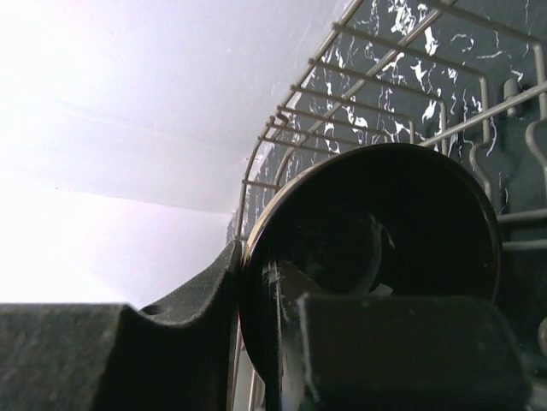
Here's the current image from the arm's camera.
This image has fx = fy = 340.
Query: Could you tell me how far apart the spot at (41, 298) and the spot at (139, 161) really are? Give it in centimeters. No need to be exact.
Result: 46 cm
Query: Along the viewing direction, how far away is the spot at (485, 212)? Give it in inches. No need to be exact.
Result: 5 in
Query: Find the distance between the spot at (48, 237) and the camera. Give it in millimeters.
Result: 920 mm
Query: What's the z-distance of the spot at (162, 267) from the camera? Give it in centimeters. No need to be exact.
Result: 99 cm
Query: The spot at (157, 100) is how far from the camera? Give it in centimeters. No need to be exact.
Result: 59 cm
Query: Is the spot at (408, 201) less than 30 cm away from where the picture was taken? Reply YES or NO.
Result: YES
